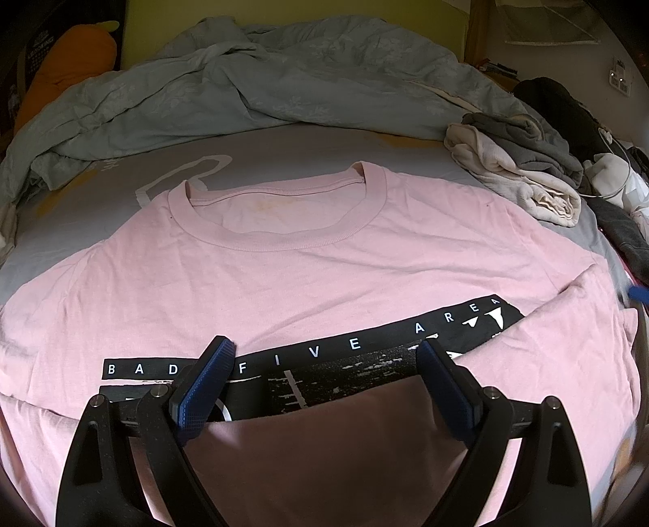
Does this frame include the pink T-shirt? Yes.
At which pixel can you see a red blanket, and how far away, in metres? No red blanket in view, so I can't say.
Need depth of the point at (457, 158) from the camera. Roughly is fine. Around 0.30m.
